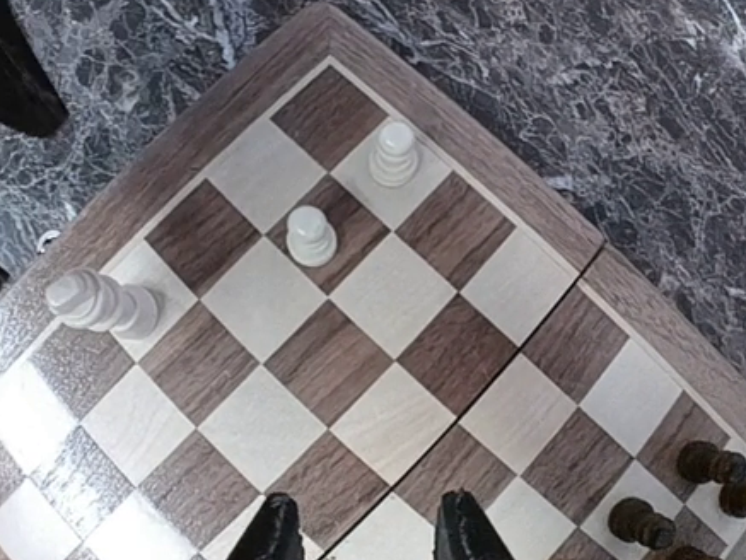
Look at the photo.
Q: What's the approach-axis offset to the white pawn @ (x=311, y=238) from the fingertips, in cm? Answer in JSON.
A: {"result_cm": 8.7}
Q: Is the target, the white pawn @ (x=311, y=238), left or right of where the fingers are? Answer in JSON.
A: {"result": "left"}
